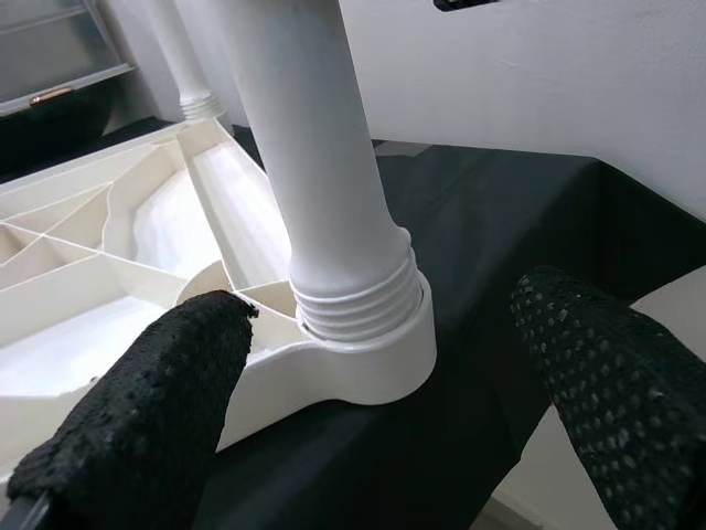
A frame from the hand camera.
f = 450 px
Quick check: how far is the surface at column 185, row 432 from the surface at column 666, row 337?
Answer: 7.4 cm
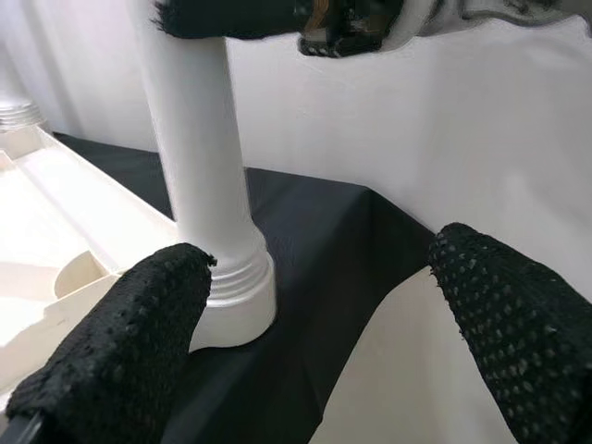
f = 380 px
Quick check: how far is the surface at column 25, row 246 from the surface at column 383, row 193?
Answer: 30.9 cm
